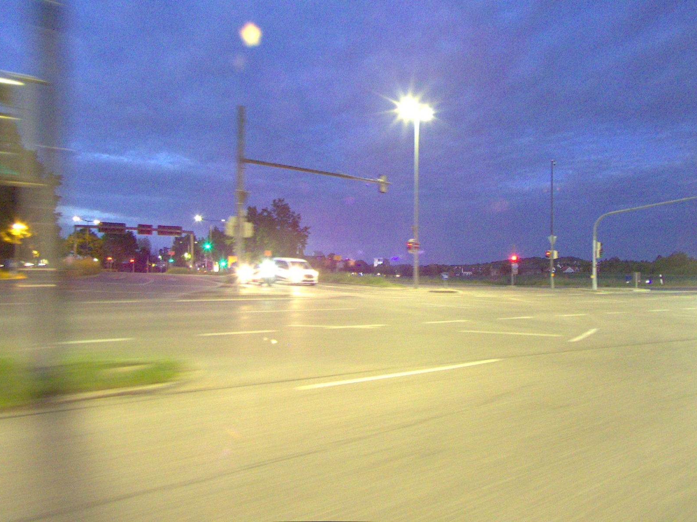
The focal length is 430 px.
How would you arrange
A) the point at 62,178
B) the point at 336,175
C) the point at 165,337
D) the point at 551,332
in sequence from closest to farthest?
the point at 62,178
the point at 165,337
the point at 551,332
the point at 336,175

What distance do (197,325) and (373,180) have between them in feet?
50.5

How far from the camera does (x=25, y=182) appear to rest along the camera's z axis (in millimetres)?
4648

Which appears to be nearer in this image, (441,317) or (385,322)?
(385,322)

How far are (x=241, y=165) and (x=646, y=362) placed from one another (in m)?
16.0

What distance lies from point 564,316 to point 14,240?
1600 inches

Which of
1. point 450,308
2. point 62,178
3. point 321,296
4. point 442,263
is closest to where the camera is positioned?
point 62,178

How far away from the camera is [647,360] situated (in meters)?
7.44

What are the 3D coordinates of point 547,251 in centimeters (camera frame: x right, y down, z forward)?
(1550, -71, 3439)

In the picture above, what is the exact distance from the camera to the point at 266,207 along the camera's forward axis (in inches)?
2538

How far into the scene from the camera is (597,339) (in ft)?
31.5

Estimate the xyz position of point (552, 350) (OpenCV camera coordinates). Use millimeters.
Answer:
(3674, 1566, 7966)

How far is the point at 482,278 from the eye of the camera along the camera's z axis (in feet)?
149

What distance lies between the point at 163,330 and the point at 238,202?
10.9 metres

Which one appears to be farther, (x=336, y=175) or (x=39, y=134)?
(x=336, y=175)

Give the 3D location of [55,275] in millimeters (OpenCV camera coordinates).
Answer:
(-3299, 152, 4660)

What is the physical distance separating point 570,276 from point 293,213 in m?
38.1

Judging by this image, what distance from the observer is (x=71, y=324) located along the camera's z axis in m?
8.95

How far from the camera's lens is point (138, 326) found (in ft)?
29.7

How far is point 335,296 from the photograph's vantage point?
1868 centimetres

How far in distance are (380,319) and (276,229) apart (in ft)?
173

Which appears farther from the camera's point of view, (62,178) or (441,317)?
(441,317)

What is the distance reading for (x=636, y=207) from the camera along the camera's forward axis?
3087 cm
